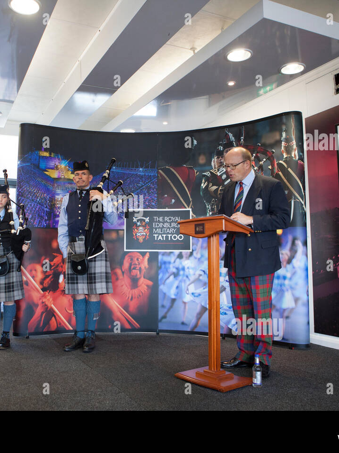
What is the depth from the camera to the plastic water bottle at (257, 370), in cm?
251.6
